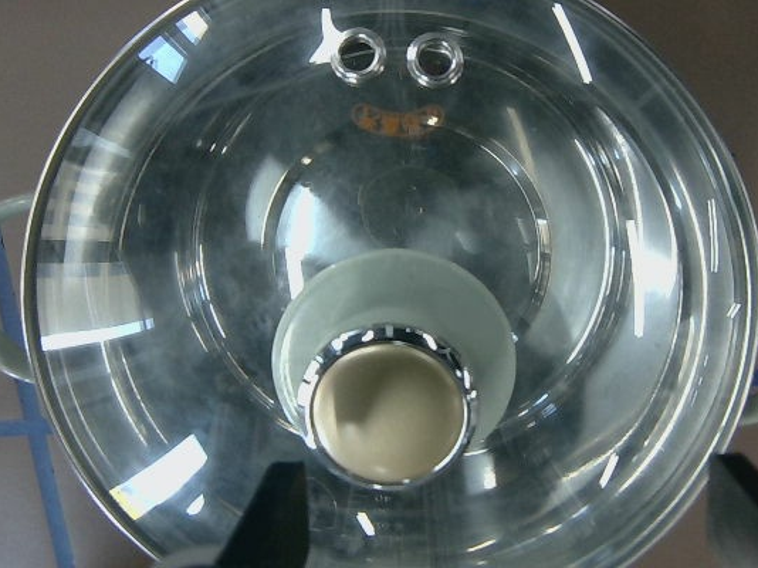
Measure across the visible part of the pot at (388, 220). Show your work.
True size ≈ 23.5 cm
Edges: (104, 507), (675, 78)
Size in the image = √((675 - 104)² + (507 - 78)²) = 714 px
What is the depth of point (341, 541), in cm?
24.7
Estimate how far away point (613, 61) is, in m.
0.206
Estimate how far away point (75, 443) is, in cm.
21.6
